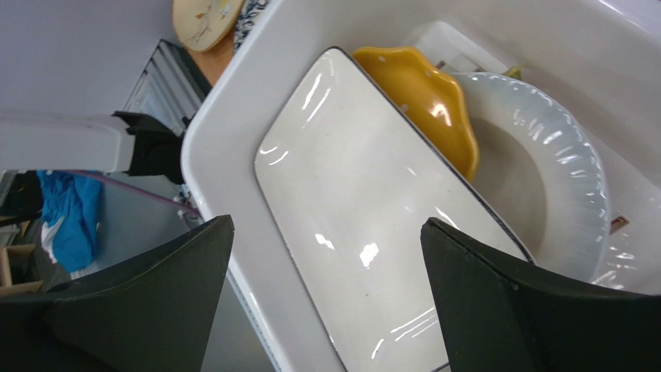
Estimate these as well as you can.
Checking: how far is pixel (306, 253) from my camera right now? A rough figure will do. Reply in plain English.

Depth: 28 centimetres.

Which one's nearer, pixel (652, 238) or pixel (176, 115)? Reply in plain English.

Pixel (652, 238) is closer.

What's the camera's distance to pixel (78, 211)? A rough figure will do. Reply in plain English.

About 73 centimetres from the camera.

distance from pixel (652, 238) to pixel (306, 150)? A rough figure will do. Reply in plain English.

The distance is about 27 centimetres.

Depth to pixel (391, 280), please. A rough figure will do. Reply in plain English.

Estimated at 23 centimetres.

